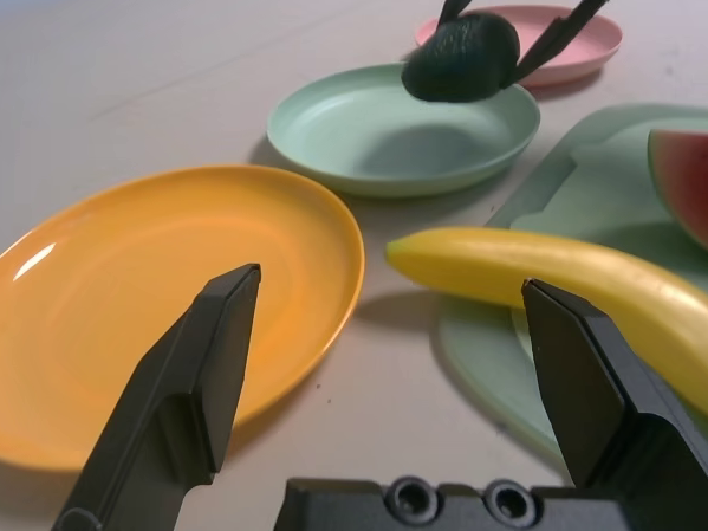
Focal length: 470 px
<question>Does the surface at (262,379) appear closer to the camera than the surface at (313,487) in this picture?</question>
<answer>no</answer>
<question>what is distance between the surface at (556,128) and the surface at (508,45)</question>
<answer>approx 82 mm</answer>
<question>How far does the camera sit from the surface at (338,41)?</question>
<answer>Around 545 mm.</answer>
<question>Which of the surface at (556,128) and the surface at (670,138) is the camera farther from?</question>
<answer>The surface at (556,128) is further away.</answer>
